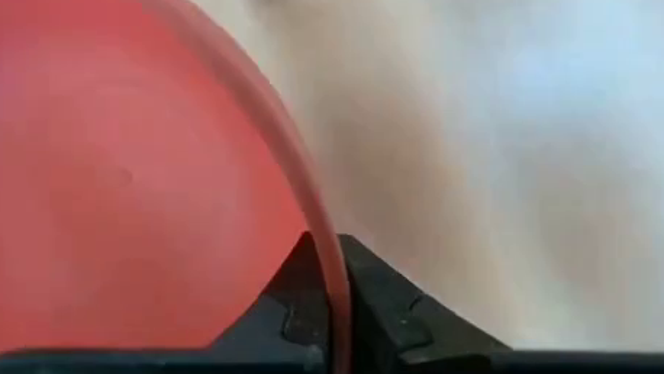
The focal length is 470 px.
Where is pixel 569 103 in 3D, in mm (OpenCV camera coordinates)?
(62, -22, 129)

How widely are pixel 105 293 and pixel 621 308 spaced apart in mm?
136

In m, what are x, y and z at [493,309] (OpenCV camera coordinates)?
(0.044, 0.034, 0.136)

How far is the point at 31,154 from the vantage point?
110 mm

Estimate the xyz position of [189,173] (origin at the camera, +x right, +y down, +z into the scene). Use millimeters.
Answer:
(-36, -3, 113)

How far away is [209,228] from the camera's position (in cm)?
11.5

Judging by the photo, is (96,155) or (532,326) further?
(532,326)

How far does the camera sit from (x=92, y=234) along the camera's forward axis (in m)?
0.118

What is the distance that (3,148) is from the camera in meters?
0.109

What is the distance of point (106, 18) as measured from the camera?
0.098 m

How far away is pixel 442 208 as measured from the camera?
137 mm

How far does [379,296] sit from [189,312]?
0.065 metres

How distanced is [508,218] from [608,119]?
3.5 cm

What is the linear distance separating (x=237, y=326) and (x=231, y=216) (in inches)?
2.09

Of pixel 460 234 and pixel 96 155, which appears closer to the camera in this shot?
pixel 96 155

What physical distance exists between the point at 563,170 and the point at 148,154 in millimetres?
108

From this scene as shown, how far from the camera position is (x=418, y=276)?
0.139m

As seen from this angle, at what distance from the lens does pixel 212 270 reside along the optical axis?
117mm

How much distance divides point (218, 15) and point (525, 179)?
10.5 centimetres

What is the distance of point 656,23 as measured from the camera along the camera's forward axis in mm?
124
